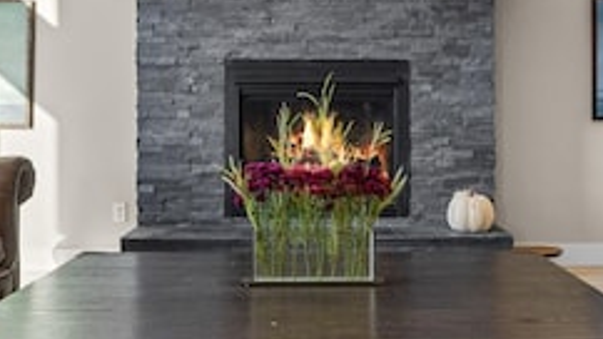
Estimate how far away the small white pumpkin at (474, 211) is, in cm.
430.9
